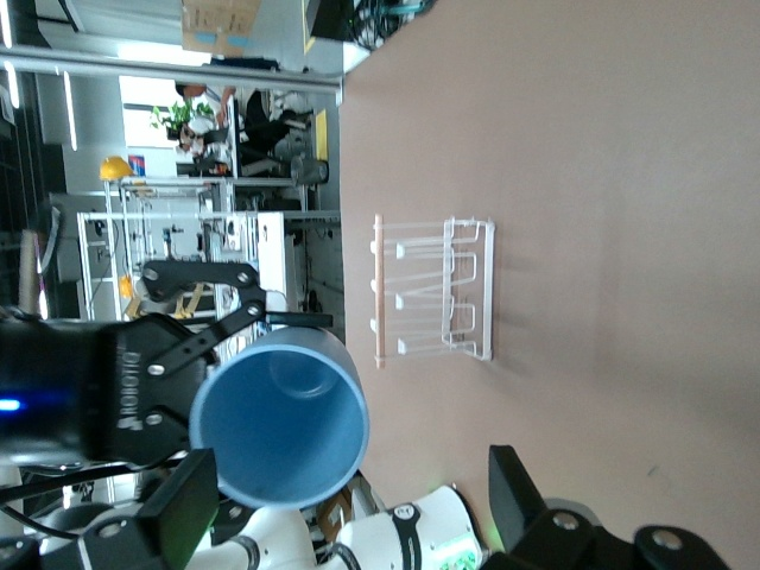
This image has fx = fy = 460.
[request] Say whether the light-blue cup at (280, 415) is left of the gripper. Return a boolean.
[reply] true
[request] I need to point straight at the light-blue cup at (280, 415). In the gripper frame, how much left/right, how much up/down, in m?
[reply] The gripper should go 0.047 meters to the left and 0.025 meters down.
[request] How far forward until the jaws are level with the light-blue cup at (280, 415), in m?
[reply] I'd say 0.098 meters.
